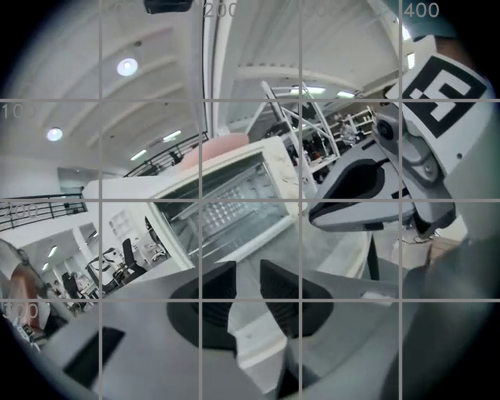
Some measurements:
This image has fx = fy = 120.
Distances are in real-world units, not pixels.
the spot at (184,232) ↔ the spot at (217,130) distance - 329.2 cm
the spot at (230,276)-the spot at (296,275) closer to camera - the spot at (296,275)
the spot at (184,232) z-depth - 33.1 cm
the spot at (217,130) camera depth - 286.2 cm
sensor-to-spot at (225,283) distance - 8.6 cm
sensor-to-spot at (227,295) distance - 8.9 cm
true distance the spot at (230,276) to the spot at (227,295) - 1.8 cm
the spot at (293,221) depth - 36.3 cm
